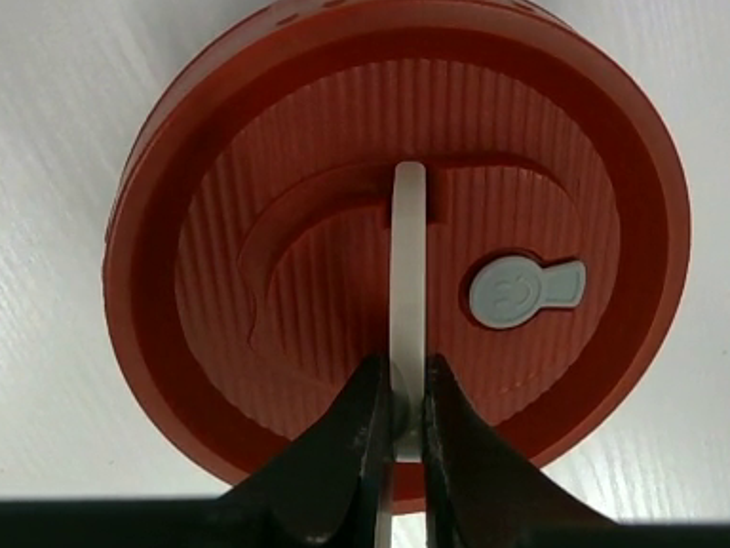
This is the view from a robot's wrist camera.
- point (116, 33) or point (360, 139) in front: point (360, 139)
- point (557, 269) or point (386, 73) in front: point (386, 73)
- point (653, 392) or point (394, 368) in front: point (394, 368)
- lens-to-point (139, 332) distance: 133 mm
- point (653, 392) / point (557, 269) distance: 142 mm
